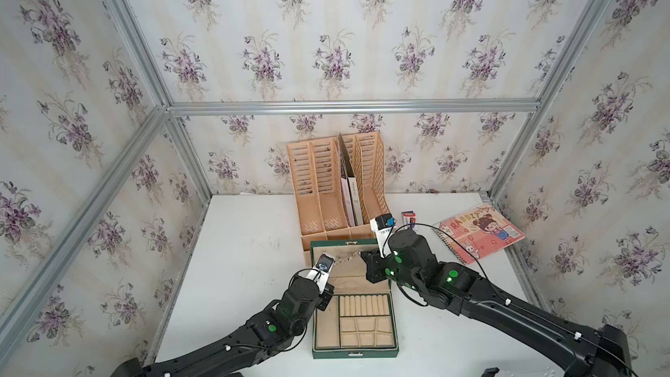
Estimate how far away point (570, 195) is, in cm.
89.5
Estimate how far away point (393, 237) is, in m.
0.580
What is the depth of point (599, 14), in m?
0.766
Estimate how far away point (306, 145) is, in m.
1.025
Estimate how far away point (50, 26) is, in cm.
59.5
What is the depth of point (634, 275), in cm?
70.9
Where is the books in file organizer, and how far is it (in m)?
(352, 184), 0.868 m
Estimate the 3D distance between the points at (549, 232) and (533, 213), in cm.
8.9
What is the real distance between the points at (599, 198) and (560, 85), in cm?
36.6
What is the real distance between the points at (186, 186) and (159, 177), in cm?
16.4
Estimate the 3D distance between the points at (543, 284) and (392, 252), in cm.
74.4
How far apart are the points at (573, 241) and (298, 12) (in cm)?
101.2
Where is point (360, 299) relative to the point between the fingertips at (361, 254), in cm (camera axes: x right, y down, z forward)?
0.6, 14.6, 12.7
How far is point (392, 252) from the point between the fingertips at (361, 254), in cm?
19.8
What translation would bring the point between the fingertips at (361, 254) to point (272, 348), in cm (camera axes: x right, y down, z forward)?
-18.2, 15.9, -18.3
